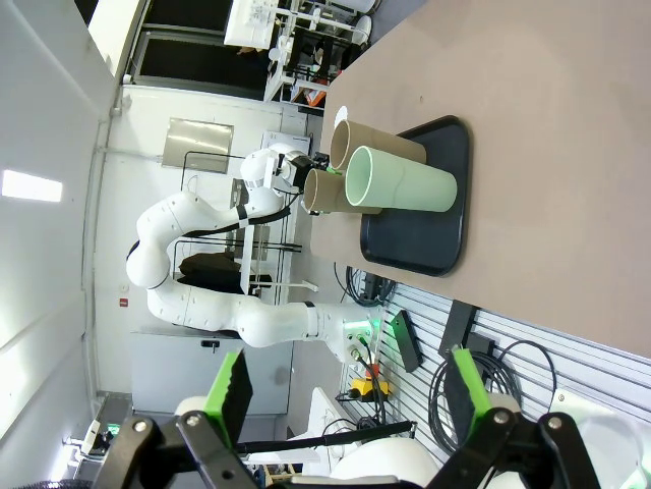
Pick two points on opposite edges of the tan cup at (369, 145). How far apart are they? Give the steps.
True size ~ 16.3 cm
Endpoints: (331, 145), (421, 145)
Apparent size = 421 - 331 = 90 px
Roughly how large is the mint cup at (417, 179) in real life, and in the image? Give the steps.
True size ~ 17.4 cm
Endpoints: (346, 174), (456, 183)
Apparent size = sqrt((456 - 346)**2 + (183 - 174)**2) = 110 px
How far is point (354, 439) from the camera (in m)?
0.645
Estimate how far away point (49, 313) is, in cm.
260.5
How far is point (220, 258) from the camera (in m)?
4.154
